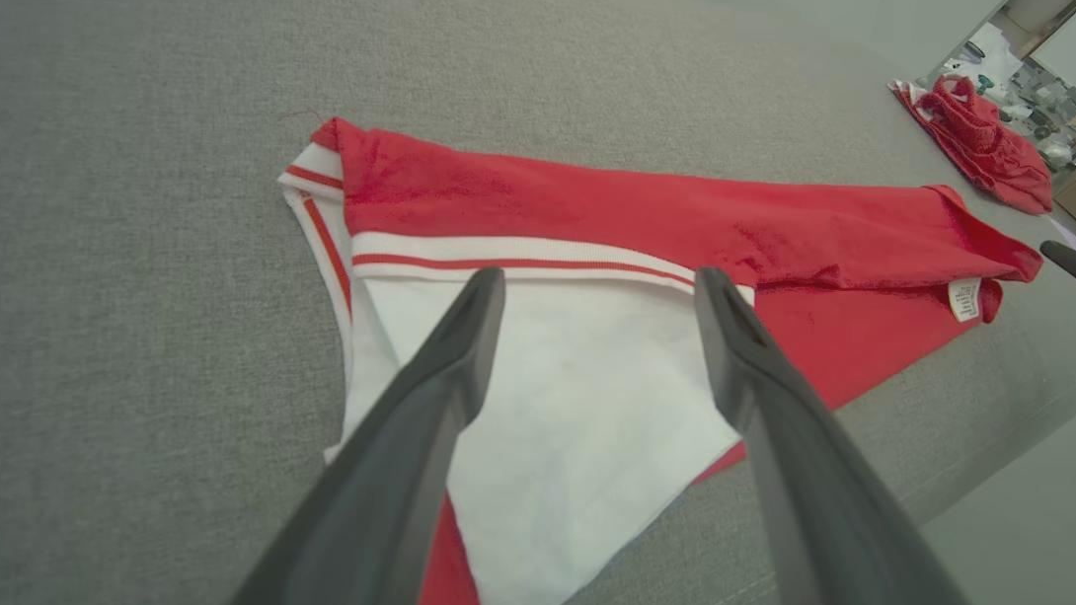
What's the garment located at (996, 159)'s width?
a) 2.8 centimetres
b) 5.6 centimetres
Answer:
b
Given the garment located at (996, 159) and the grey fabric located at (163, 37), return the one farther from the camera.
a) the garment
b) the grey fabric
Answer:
a
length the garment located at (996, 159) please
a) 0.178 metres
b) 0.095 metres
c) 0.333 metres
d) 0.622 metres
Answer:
a
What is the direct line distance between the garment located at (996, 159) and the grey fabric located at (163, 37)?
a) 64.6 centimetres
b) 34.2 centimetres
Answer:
a
